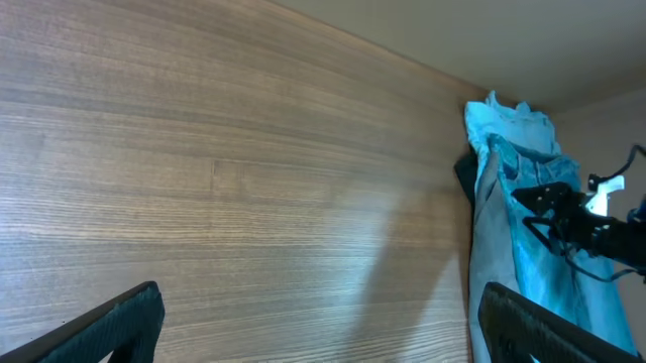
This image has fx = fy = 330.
Operator: Please report the distance between the lens and pixel (65, 93). Report lengths in mm. Tell me briefly.
Robot: 332 millimeters, roughly.
Operator: how far is it pixel (91, 77) to pixel (191, 205)
Report lengths in mm. Tell me briefly.
Robot: ~173 millimeters
Operator: I'd like the distance from the camera to pixel (94, 77). Report lengths in mm. Tell me briefly.
Robot: Somewhere near 351 millimeters.
